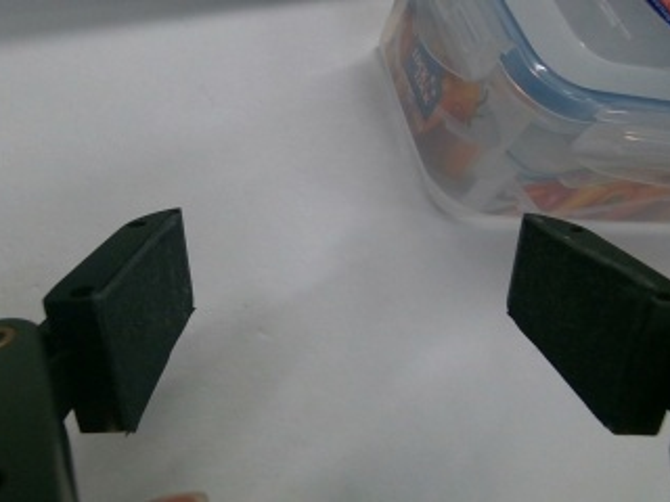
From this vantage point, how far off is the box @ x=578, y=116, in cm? approx. 13.8 cm
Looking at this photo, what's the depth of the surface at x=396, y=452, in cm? approx. 12.5 cm
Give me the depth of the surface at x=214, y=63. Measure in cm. approx. 18.5 cm
